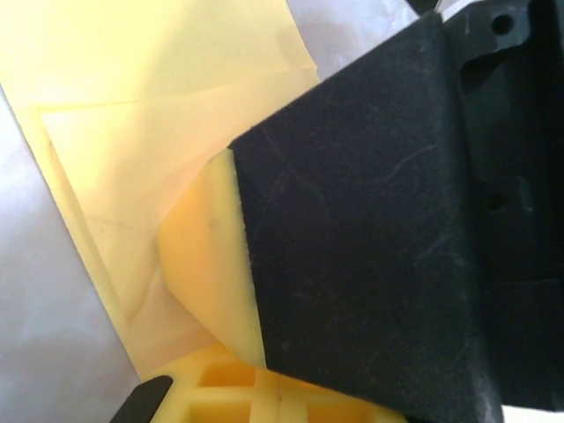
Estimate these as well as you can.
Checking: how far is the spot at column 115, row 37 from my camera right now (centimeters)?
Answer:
Around 8.8 cm.
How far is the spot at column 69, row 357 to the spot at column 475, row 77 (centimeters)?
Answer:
Just about 8.7 cm.
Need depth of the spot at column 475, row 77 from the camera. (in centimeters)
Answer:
About 4.3 cm from the camera.
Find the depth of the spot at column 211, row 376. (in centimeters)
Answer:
Somewhere near 7.2 cm.
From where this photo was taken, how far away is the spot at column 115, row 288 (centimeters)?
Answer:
That's 7.8 cm.
